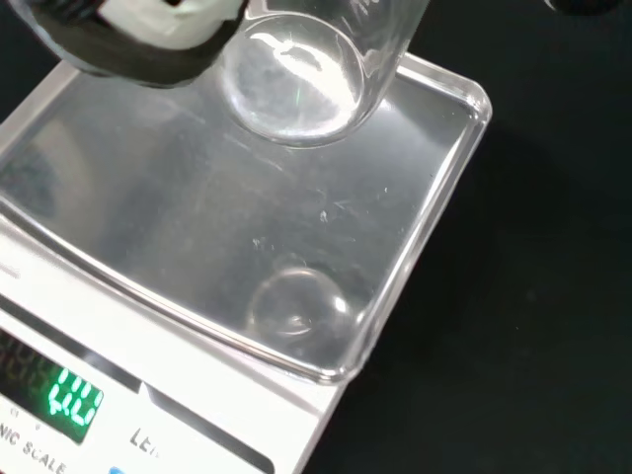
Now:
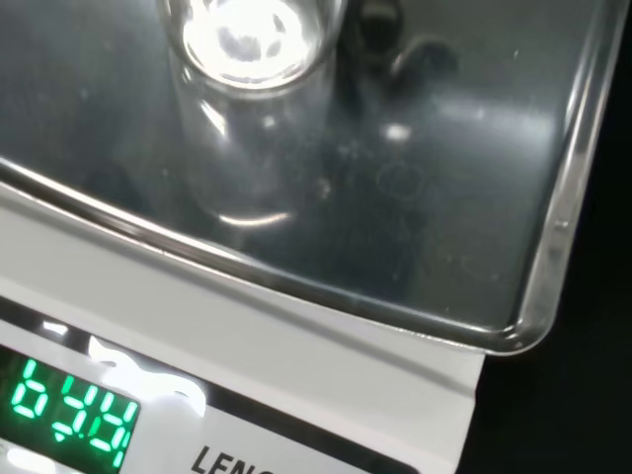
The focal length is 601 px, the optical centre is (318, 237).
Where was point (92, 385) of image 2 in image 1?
[78, 377]
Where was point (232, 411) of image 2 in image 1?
[161, 406]
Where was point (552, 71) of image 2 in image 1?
[409, 205]
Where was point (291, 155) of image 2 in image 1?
[223, 243]
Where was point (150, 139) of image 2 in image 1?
[137, 224]
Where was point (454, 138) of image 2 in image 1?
[333, 243]
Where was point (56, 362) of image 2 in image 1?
[59, 360]
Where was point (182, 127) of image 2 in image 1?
[158, 219]
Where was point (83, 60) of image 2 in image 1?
[106, 171]
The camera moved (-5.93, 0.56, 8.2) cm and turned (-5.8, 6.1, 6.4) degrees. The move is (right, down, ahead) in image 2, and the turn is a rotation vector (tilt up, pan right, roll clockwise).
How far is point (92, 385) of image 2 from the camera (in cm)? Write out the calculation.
Match in image 1: (78, 377)
Lens distortion: small
Corrected for the turn = (78, 377) rotated by (5.8, -6.1, -6.4) degrees = (21, 349)
Parallax in x = 21 - 92 = -71 px
Pixels from centre = 21 - 318 = -297 px
Depth = (focal length × move right - pixels from centre × move ahead) / parallax = (601 × (-5.93) - (-297) × 8.2) / (-71) = (-3563.93 - (-2435.4)) / (-71) = -1128.53 / (-71) = 15.9 cm
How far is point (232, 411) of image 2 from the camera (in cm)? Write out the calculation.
Match in image 1: (161, 406)
Lens distortion: small
Corrected for the turn = (161, 406) rotated by (5.8, -6.1, -6.4) degrees = (112, 366)
Parallax in x = 112 - 232 = -120 px
Pixels from centre = 112 - 318 = -206 px
Depth = (focal length × move right - pixels from centre × move ahead) / parallax = (601 × (-5.93) - (-206) × 8.2) / (-120) = (-3563.93 - (-1689.2)) / (-120) = -1874.73 / (-120) = 15.6 cm
